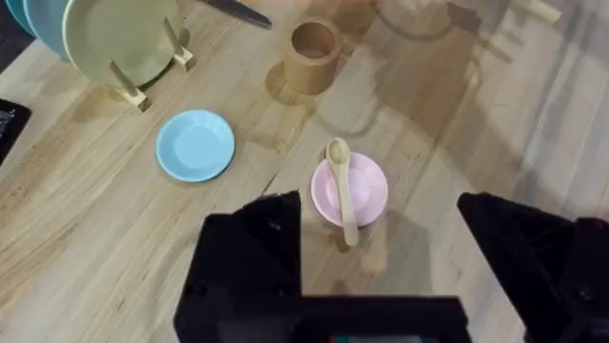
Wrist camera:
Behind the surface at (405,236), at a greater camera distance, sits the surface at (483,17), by 9 centimetres.
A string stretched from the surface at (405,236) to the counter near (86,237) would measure 31 centimetres.
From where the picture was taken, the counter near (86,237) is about 33 centimetres away.
